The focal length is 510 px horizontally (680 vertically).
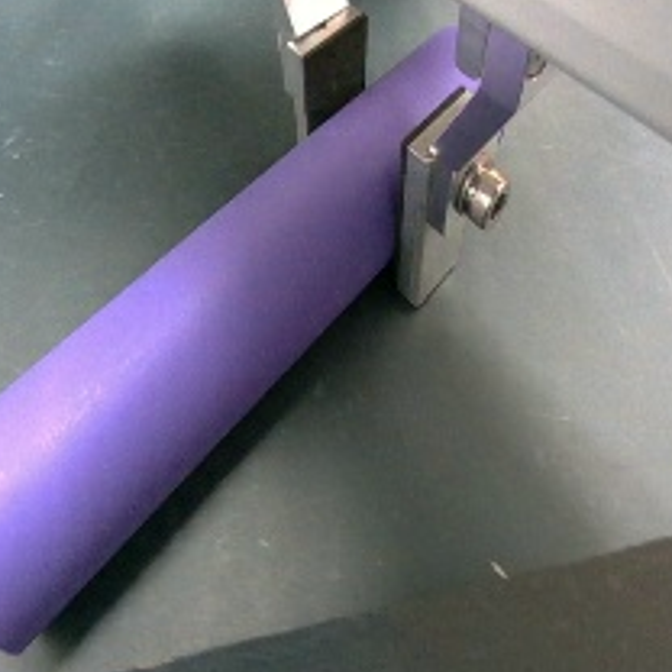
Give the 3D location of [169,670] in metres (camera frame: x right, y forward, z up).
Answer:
(-0.031, 0.095, -0.046)

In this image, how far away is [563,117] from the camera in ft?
0.570

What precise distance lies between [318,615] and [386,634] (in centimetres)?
1.9

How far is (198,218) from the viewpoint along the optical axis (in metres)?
0.153

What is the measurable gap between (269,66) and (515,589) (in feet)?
0.506

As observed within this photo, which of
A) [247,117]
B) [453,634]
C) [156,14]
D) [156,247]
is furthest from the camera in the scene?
[156,14]

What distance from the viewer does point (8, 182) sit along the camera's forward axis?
0.160 metres

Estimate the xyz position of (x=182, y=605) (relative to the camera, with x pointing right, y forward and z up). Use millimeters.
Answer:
(-32, 108, -42)

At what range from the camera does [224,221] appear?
0.129 m

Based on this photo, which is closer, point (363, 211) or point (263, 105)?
point (363, 211)

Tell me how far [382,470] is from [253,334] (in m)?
0.039

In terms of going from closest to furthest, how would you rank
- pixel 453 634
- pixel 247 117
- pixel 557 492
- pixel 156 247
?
pixel 453 634 < pixel 557 492 < pixel 156 247 < pixel 247 117

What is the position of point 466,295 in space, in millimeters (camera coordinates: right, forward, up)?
(37, 141, 9)

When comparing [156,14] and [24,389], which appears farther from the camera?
[156,14]

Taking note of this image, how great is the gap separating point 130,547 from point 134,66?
134 millimetres

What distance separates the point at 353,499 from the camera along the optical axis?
11.7cm

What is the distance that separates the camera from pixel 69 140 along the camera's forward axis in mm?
168

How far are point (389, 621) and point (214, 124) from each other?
0.132 meters

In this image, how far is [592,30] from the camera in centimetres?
5.9

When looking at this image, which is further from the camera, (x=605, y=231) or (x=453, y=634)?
(x=605, y=231)

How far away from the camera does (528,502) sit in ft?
0.382

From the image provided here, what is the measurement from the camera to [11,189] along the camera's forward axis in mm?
159

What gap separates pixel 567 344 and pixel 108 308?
0.385 ft
